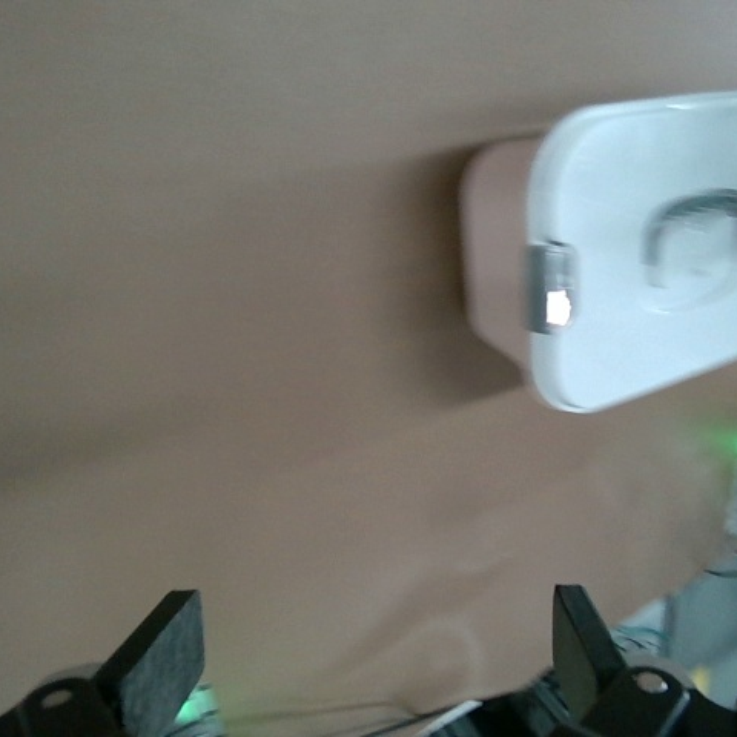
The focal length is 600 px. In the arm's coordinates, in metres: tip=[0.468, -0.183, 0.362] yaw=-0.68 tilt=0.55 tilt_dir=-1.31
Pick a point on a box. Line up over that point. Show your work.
Box: pixel (676, 247)
Where the gripper would land: (199, 294)
Offset right in the image ≈ 0.355 m
Offset up in the image ≈ 0.026 m
Image right, in the arm's axes = (cos(yaw), sin(yaw)) = (cos(-0.68), sin(-0.68)) = (0.778, -0.629)
Image up, in the arm's axes = (-sin(yaw), cos(yaw)) = (0.629, 0.778)
Move = offset right × image right + offset up × image up = 0.355 × (0.778, -0.629) + 0.026 × (0.629, 0.778) = (0.293, -0.203) m
New position = tip + move = (0.468, -0.183) + (0.293, -0.203) = (0.761, -0.386) m
Length of the move = √(0.293² + (-0.203)²) = 0.356 m
Lined up already (within 0.02 m)? 0.356 ≥ 0.02, so no
